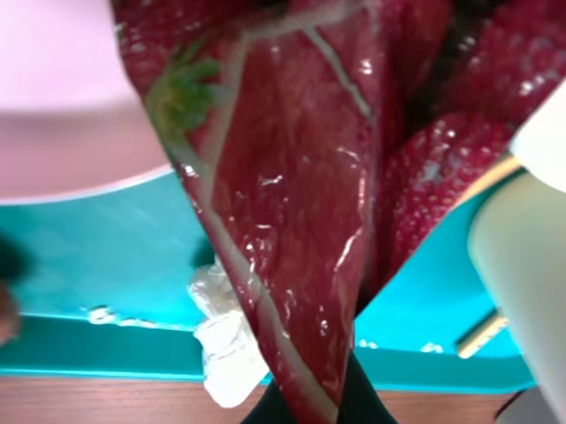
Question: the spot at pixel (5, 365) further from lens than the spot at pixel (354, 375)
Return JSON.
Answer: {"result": true}

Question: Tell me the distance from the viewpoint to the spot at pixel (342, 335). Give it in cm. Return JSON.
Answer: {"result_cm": 6.5}

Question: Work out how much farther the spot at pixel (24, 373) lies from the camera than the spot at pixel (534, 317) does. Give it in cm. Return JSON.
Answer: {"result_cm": 3.6}

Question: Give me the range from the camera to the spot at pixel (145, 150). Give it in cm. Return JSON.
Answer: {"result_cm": 9.6}

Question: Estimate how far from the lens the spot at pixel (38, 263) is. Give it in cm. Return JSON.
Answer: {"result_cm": 13.7}

